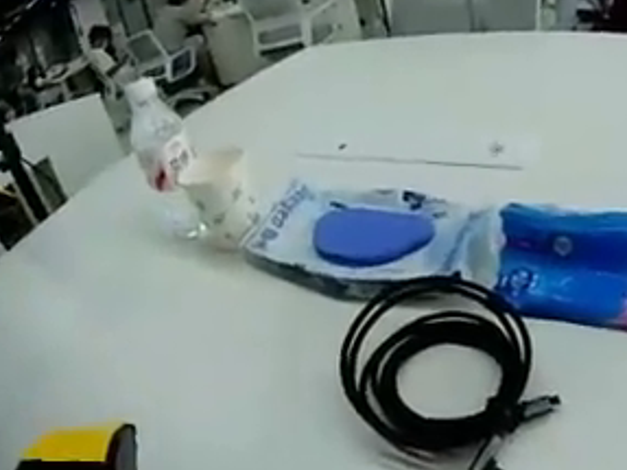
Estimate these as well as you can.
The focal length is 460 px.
Along the viewing direction, how far away is the surface at column 383, row 175? Report lengths in millimetres. 506 mm
Along the viewing direction, how far away is the thin white strip at pixel column 422, row 151? Report lengths in millimetres. 524 mm
Along the viewing direction, how far away is the surface at column 392, row 355? Report lengths in millimetres. 293 mm
Along the viewing direction, how far away is the surface at column 483, row 442? Report lengths in millimetres. 221 mm
Along the viewing direction, how far away is the surface at column 477, row 412? Report lengths in millimetres. 244 mm
Along the viewing direction, how far away is the surface at column 208, row 407? Report lengths in millimetres. 312 mm
